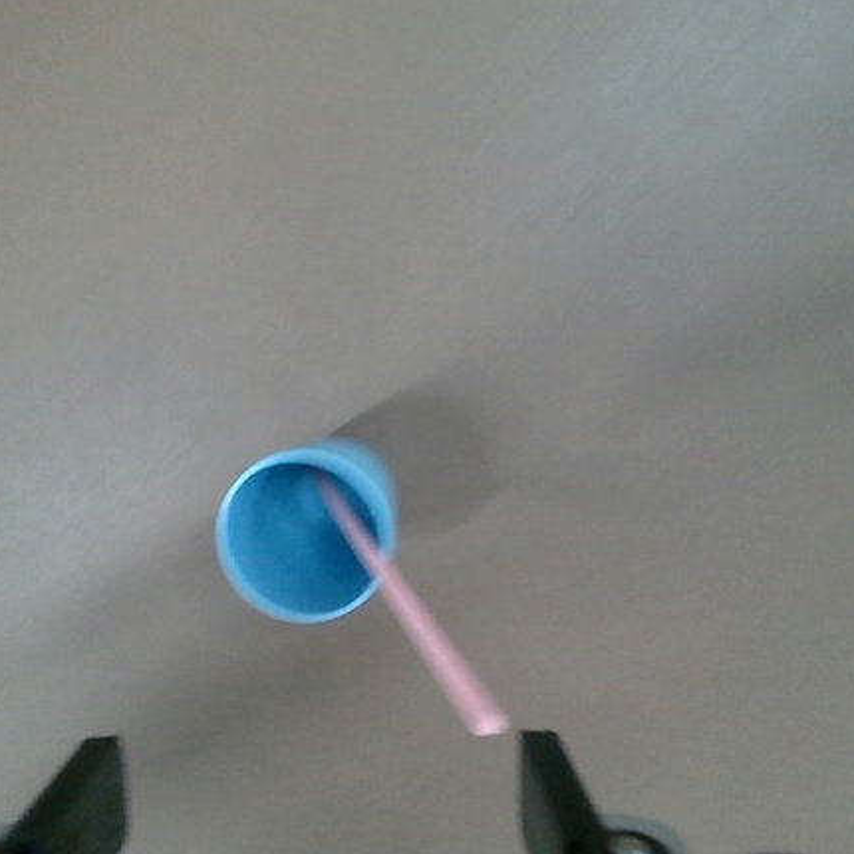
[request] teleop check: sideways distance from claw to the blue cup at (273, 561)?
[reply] 3.7 cm left
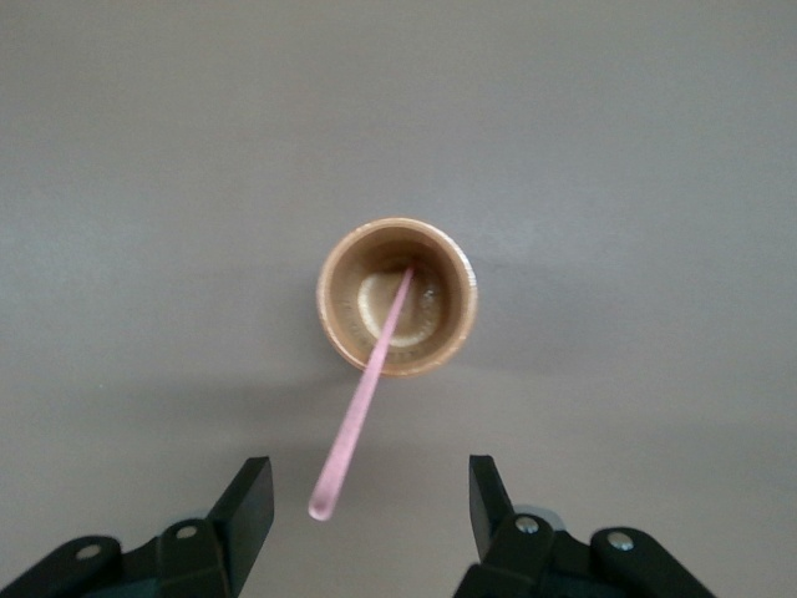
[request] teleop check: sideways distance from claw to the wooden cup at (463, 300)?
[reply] 4.2 cm right
